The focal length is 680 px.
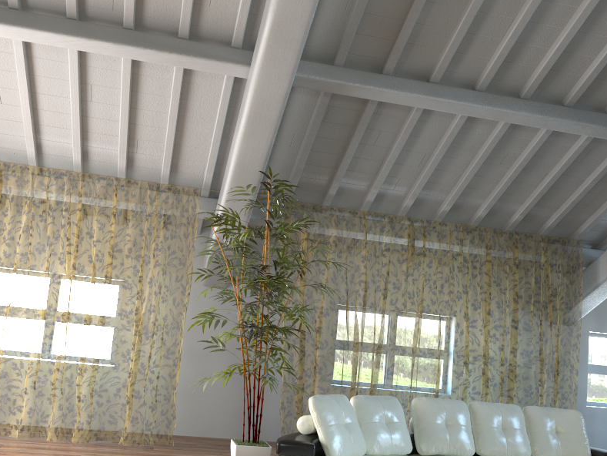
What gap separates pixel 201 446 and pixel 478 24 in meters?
4.68

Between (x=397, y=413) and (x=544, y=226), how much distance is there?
3.65 meters

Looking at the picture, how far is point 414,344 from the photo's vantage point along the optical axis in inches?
813

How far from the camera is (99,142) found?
6.50 metres

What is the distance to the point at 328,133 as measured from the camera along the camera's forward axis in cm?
649

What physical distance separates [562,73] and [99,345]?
15.8 meters

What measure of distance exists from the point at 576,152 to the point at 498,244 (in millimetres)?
6160

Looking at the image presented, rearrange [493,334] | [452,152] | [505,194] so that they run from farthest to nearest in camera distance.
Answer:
[493,334] > [505,194] > [452,152]

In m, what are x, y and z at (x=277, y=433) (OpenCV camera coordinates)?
(-0.29, 2.30, 7.58)

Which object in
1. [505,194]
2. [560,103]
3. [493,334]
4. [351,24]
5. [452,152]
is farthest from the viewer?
[493,334]

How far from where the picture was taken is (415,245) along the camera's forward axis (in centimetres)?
1265

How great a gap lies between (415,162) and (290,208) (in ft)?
5.30

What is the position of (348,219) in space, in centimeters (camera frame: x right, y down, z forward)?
(85, -15, 1283)

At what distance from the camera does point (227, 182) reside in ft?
20.2

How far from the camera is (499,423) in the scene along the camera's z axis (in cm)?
527

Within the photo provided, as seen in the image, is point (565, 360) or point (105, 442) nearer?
point (105, 442)

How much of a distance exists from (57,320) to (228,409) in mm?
7118

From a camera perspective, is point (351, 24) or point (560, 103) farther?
point (560, 103)

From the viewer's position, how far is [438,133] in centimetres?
652

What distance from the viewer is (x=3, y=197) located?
14375mm

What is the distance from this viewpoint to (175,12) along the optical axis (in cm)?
533

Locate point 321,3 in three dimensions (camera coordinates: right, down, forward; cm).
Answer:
(14, -172, 530)

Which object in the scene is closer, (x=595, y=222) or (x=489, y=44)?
(x=489, y=44)
